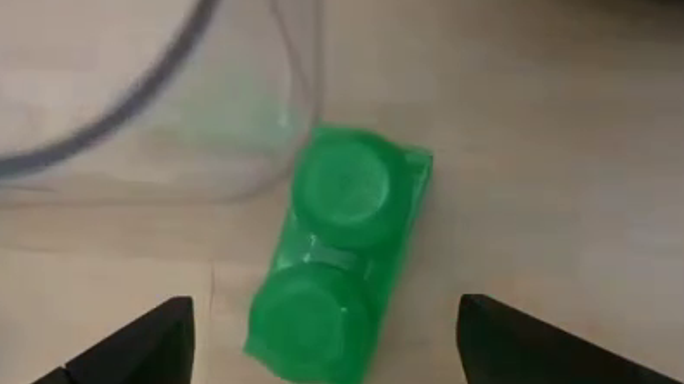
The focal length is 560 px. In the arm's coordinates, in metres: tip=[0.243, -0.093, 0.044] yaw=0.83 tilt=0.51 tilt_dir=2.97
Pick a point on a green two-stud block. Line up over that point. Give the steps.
Green two-stud block: at (336, 255)
Going straight down, the gripper lands at: (336, 309)
Gap right in the picture ≈ -0.001 m
Gap up in the picture ≈ 0.011 m
Picture right, in the arm's axes = (cos(yaw), sin(yaw)) = (cos(0.83), sin(0.83)) = (0.675, 0.738)
Picture up, in the arm's axes = (-sin(yaw), cos(yaw)) = (-0.738, 0.675)
Move = gap right × picture right + gap up × picture up = -0.001 × (0.675, 0.738) + 0.011 × (-0.738, 0.675) = (-0.009, 0.007) m
Target = tip + move = (0.243, -0.093) + (-0.009, 0.007) = (0.234, -0.086) m
Distance to move = √((-0.009)² + 0.007²) = 0.011 m
Lined up before moving (within 0.02 m)? 0.011 < 0.02, so yes
